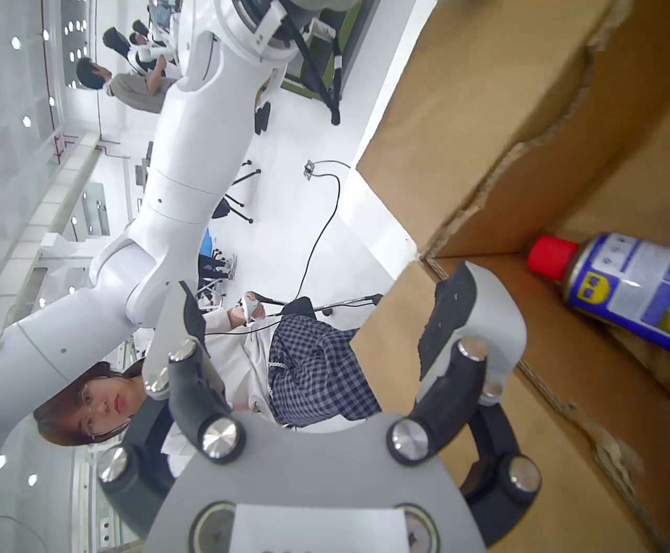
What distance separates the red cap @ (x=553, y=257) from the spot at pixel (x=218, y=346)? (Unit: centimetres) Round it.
90cm
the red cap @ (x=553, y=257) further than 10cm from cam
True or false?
true
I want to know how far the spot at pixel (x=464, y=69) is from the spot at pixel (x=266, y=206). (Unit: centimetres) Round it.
256cm
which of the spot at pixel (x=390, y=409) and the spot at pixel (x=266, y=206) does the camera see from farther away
the spot at pixel (x=266, y=206)
